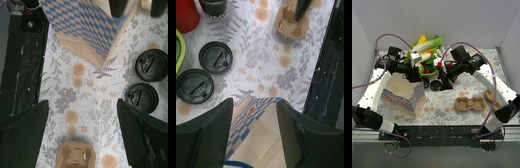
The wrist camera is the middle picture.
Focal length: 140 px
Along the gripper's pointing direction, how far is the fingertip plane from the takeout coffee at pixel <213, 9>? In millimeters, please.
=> 284 mm
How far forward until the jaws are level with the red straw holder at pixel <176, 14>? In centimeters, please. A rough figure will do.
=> 23 cm
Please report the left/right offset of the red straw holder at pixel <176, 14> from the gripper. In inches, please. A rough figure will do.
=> 7 in left
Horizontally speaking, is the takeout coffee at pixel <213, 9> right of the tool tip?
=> no
